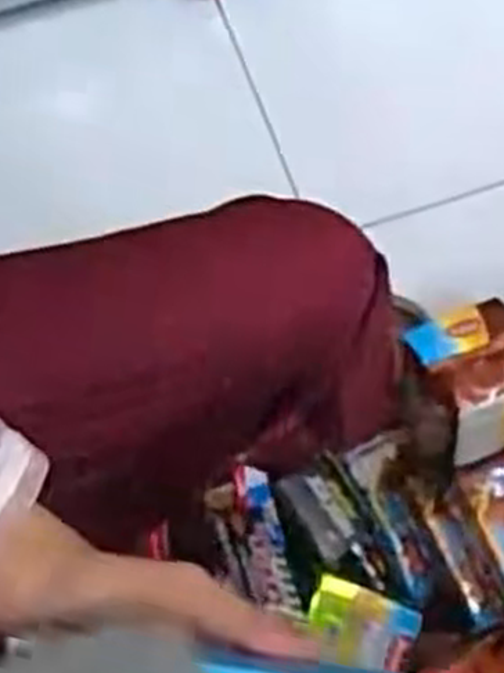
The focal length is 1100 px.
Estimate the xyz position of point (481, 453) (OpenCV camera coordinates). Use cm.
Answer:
(15.6, 7.8, 79.2)

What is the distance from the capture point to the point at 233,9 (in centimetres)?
113.0

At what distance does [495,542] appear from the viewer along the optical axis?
0.770 meters

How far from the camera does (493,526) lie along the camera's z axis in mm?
769

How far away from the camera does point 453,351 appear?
77.4 cm

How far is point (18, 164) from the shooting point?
1150mm

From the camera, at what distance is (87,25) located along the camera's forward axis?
3.652 ft

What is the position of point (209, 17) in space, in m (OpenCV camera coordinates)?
(-0.043, -0.333, 1.124)

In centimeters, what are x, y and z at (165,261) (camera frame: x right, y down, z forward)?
(-4.4, -3.9, 55.6)

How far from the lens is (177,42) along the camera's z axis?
1.129m

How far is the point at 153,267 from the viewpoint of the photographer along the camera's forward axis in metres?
0.556

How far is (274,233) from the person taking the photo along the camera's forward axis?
56.0 centimetres
